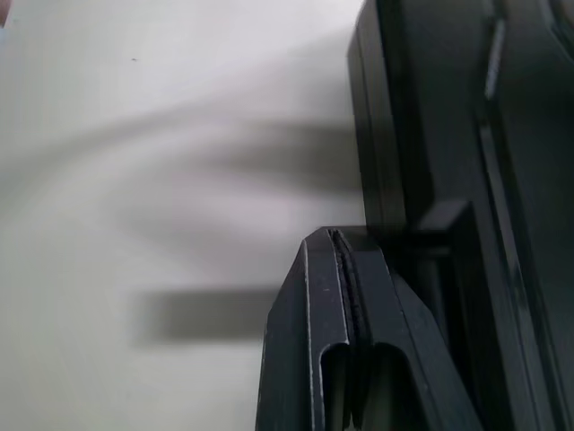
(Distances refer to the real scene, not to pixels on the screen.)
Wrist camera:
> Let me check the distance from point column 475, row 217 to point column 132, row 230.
86 mm
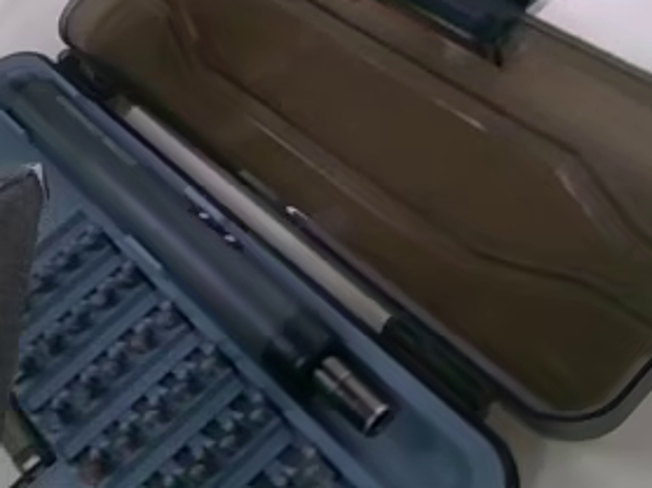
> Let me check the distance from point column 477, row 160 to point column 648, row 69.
51 mm
